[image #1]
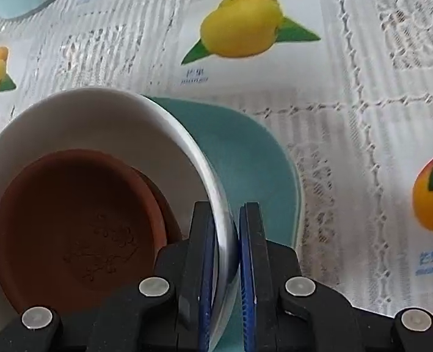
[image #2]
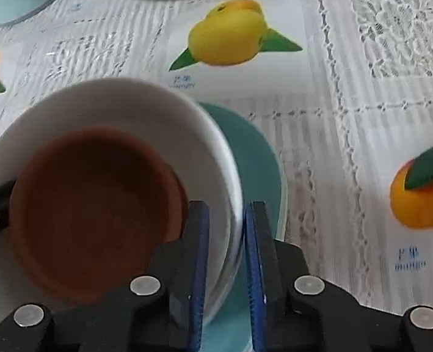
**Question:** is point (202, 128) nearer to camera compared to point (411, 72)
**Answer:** yes

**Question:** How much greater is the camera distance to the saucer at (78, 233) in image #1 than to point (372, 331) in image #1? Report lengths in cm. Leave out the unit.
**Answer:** 7.4

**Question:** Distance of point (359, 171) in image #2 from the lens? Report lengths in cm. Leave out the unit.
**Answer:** 19.2

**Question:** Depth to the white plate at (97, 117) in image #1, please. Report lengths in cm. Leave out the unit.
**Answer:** 14.2

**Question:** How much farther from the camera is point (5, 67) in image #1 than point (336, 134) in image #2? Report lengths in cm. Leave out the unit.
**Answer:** 9.2

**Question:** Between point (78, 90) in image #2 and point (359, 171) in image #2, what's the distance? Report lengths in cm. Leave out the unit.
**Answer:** 14.5

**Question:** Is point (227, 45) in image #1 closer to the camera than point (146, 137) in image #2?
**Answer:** no

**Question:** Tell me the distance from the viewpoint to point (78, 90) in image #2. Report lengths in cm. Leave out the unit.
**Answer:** 14.4

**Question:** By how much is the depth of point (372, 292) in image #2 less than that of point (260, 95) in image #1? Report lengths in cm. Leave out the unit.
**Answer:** 4.8

